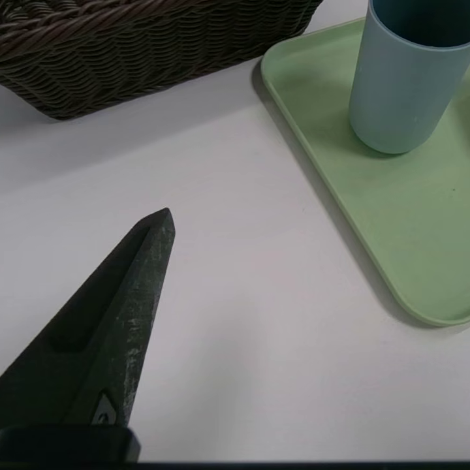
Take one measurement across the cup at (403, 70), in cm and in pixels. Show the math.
Actual span ~ 6.6 cm
Opposite edges: (357, 62), (461, 82)
Apparent span = sqrt((461 - 357)**2 + (82 - 62)**2) = 106 px
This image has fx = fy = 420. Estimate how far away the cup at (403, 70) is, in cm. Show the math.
Depth = focal length * actual span / apparent span = 420 * 6.6 / 106 = 26.2 cm
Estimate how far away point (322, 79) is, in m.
0.35
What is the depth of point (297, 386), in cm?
24.6
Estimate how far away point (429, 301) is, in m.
0.27
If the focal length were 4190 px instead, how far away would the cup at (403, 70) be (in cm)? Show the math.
Depth = focal length * actual span / apparent span = 4190 * 6.6 / 106 = 260.9 cm
